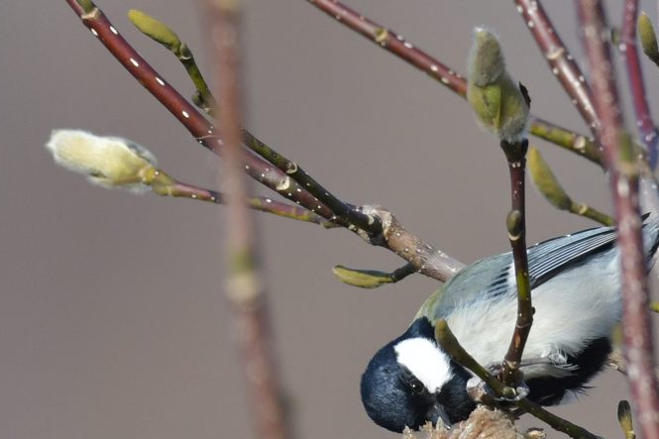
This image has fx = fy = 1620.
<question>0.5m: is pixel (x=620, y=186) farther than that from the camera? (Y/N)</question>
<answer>N.</answer>
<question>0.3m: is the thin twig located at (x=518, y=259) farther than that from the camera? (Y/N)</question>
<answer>Y.</answer>
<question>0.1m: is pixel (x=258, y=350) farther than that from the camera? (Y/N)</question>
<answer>Y.</answer>
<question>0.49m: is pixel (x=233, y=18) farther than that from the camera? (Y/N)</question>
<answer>N.</answer>
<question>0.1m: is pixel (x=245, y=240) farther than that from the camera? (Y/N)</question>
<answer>Y.</answer>
